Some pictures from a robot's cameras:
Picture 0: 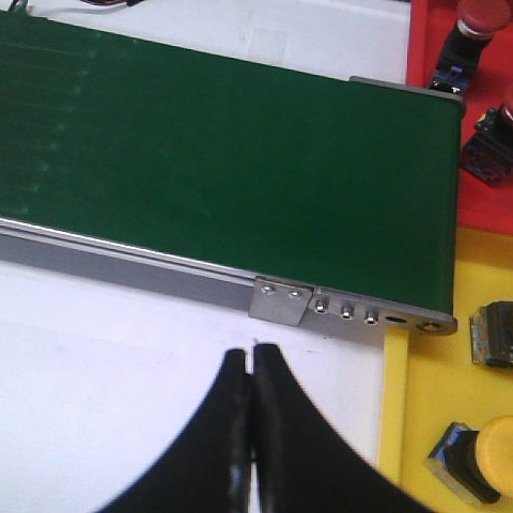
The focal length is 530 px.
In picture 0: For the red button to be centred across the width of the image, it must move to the left.
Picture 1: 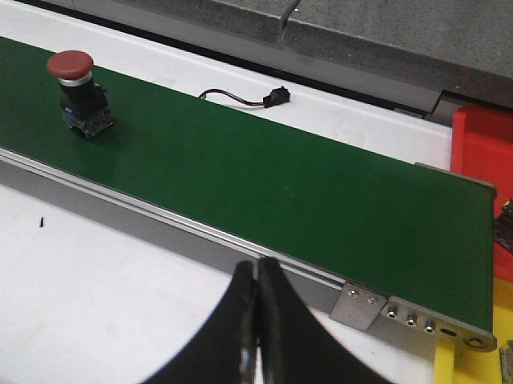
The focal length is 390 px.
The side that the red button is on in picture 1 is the left.
